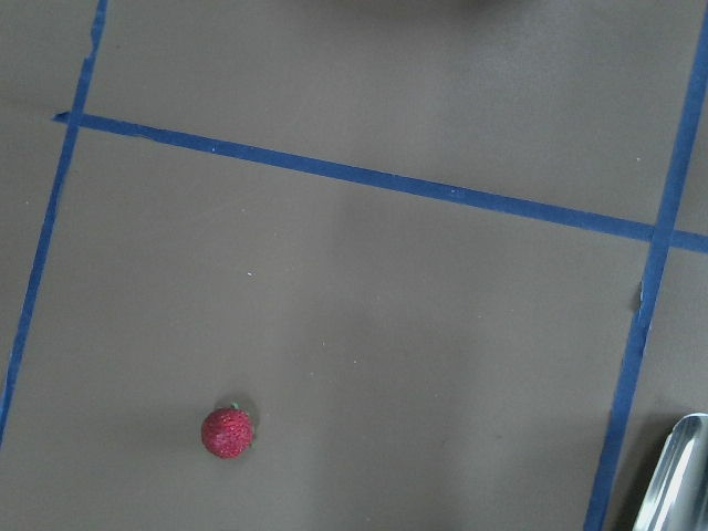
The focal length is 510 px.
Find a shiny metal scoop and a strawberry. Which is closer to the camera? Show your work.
Shiny metal scoop: at (675, 506), depth ≈ 27.7 cm
Strawberry: at (227, 428), depth ≈ 31.2 cm
Depths: 27.7 < 31.2
Closer to the camera: shiny metal scoop
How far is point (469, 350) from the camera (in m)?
0.313
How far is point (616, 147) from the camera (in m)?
0.301
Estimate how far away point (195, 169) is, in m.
0.352
